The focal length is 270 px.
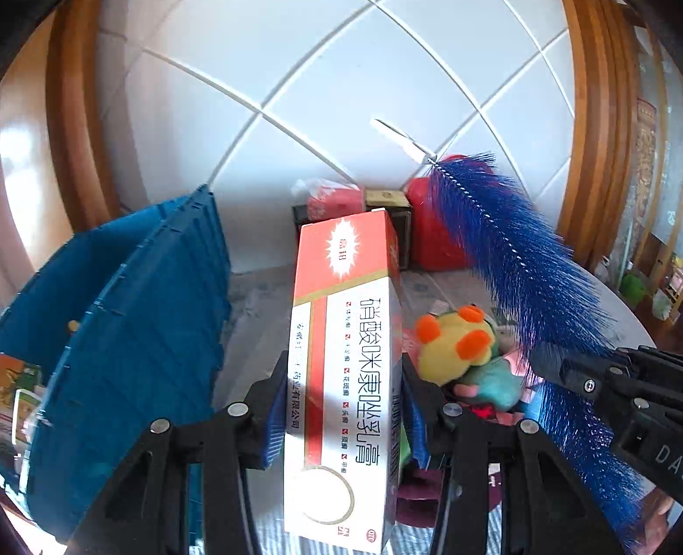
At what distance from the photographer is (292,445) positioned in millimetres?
87

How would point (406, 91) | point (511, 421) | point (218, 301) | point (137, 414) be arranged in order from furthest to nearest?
1. point (406, 91)
2. point (218, 301)
3. point (511, 421)
4. point (137, 414)

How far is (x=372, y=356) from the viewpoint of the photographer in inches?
3.45

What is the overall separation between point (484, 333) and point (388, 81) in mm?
610

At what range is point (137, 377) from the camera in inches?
6.88

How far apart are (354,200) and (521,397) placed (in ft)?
1.57

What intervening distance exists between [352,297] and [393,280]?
0.02m

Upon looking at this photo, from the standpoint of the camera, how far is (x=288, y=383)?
9.7cm

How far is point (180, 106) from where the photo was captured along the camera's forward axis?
471 millimetres

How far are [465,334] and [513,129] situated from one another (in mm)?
725

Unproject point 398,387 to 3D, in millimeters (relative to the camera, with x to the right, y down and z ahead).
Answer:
(21, 40, 90)

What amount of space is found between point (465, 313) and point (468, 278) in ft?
0.94

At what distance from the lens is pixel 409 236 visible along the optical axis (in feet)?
2.12

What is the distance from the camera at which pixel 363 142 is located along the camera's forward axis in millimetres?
620

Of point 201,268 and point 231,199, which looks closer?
point 201,268

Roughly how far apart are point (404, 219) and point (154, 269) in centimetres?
53.1

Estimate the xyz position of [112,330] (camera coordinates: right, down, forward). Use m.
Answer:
(-0.191, 0.041, 0.160)

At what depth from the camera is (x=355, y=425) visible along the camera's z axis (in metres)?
0.08

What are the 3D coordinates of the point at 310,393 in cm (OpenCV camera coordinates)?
(-1.2, 4.2, 9.2)

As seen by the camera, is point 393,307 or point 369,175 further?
point 369,175

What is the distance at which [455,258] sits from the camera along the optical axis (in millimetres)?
648

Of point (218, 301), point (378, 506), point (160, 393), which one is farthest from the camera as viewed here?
point (218, 301)
